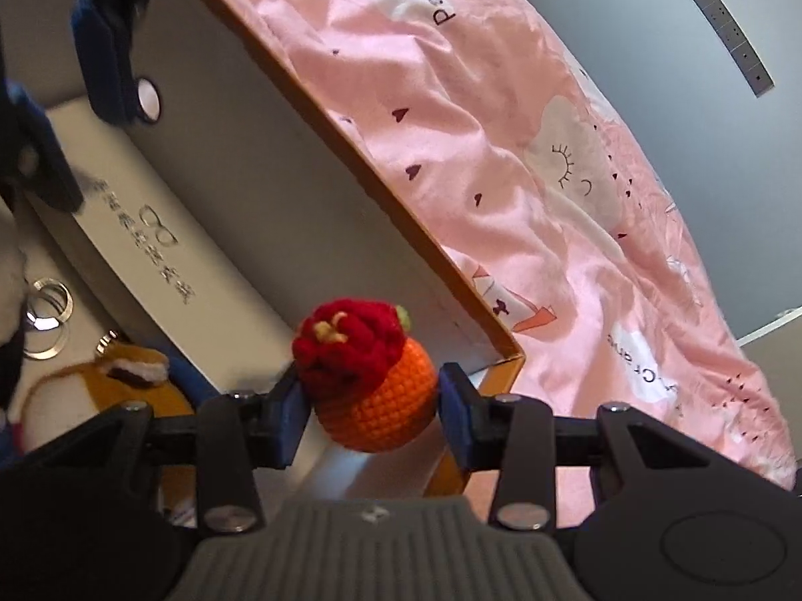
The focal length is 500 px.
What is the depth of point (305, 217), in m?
0.192
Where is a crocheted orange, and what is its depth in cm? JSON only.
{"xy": [370, 382], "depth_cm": 12.7}
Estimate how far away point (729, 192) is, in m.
1.450
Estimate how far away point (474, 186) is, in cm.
39.4
